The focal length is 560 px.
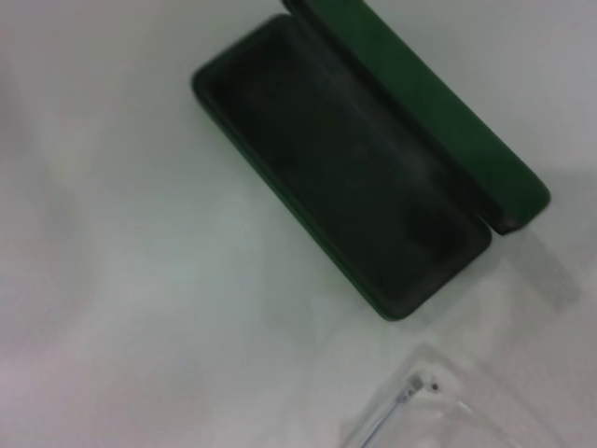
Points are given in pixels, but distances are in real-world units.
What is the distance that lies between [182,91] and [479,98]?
0.530 ft

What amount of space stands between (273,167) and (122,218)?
82 mm

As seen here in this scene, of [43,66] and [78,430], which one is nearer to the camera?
[78,430]

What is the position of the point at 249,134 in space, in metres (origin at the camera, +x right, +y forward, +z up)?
(-0.029, 0.292, 0.048)

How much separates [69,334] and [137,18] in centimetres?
17.6

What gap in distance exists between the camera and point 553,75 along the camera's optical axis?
311 mm

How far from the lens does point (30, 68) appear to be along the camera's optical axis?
312 millimetres

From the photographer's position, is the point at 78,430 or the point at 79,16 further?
the point at 79,16

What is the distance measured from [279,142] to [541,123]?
0.14 metres

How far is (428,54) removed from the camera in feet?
1.03

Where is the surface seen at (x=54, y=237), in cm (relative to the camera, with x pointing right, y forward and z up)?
(-12.7, 28.9, -0.5)

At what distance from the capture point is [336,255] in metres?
0.28

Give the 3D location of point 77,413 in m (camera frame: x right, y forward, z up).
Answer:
(-0.107, 0.268, -0.087)

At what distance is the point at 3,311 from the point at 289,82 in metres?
0.18

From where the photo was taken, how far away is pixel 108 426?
0.876 ft

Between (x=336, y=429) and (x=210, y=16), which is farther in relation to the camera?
(x=210, y=16)

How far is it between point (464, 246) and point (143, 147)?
0.570ft

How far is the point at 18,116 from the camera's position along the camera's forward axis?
30.5 centimetres

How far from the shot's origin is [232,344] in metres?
0.28

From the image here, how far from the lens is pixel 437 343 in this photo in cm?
27.8

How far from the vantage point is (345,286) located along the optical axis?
28.4 centimetres
